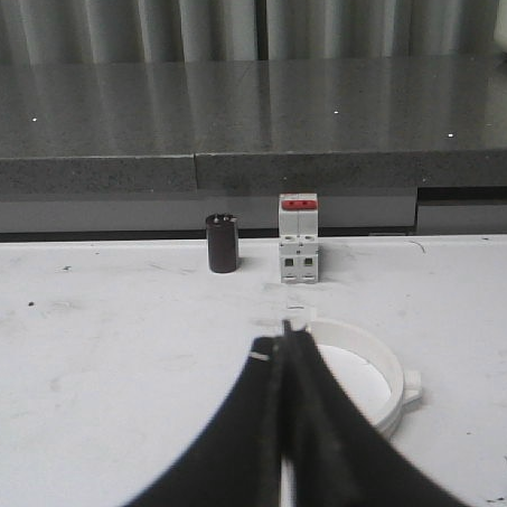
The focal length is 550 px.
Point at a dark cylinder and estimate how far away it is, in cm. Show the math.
Position in the image: (222, 242)
Endpoints: (221, 214), (221, 273)
Size in the image = 273 - 214 = 59 px
True size ≈ 5.7 cm
Distance = focal length · true size / size in the image = 550 · 5.7 / 59 = 53.1 cm
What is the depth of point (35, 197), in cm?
58.9
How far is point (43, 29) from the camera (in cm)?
102.1
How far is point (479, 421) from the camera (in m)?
0.349
